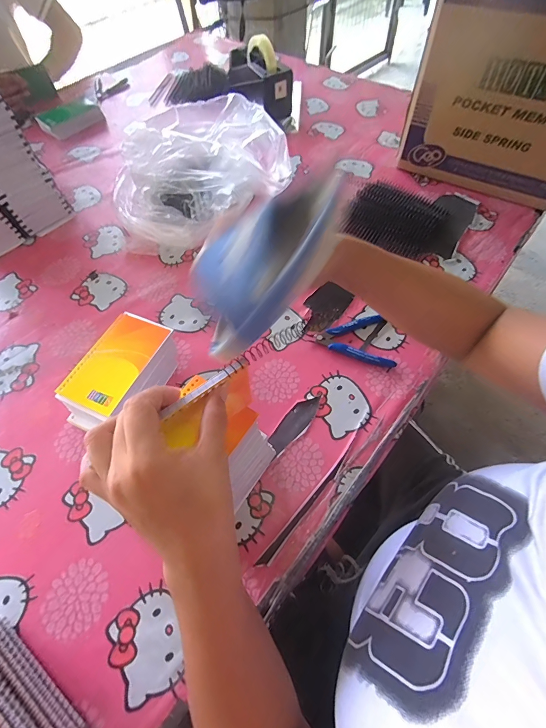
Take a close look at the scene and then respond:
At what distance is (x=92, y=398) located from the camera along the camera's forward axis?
0.396 metres

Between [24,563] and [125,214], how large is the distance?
1.713 feet

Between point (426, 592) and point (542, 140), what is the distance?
0.687 metres

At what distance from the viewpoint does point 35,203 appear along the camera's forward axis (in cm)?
60.5

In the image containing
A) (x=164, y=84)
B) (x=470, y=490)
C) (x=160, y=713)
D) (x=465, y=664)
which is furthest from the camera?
(x=164, y=84)

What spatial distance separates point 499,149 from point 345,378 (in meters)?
0.500

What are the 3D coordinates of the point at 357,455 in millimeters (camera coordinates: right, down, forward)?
(101, 110, 410)

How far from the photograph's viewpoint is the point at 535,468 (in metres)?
0.230

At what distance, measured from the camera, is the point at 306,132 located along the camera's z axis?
31.48 inches

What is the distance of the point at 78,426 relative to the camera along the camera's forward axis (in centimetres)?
43.1

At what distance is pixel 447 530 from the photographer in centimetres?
24.1

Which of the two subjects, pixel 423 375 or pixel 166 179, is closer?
pixel 423 375

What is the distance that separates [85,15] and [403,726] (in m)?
2.200

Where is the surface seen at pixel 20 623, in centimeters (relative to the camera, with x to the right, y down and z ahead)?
(-24.9, 25.6, 33.8)

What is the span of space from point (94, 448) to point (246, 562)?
0.221 m

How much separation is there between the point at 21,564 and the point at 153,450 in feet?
0.995

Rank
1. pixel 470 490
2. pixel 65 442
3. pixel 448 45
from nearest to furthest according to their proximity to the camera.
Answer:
pixel 470 490
pixel 65 442
pixel 448 45

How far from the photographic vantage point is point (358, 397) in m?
0.451

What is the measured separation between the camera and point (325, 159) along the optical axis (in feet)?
2.392

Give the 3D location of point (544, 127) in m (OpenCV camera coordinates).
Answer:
(0.423, -0.368, 0.534)

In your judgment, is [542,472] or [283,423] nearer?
[542,472]

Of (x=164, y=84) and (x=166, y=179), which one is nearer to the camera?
(x=166, y=179)

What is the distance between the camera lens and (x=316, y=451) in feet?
1.367
